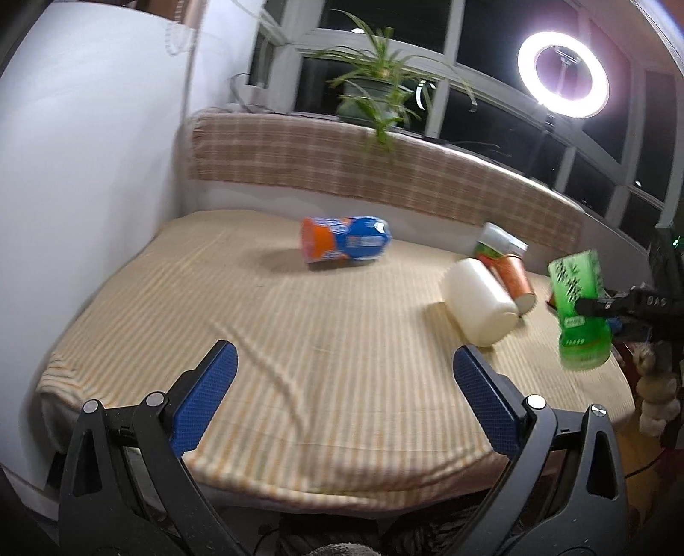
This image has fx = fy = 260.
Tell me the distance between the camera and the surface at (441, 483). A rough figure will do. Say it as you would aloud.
Six inches
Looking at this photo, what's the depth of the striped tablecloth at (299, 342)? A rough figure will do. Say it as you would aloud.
Ten inches
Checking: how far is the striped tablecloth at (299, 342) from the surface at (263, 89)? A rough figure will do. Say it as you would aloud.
Twenty-six inches
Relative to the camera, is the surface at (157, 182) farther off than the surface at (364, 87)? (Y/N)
N
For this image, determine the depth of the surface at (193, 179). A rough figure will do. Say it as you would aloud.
Eighteen inches
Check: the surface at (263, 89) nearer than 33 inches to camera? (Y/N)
Y
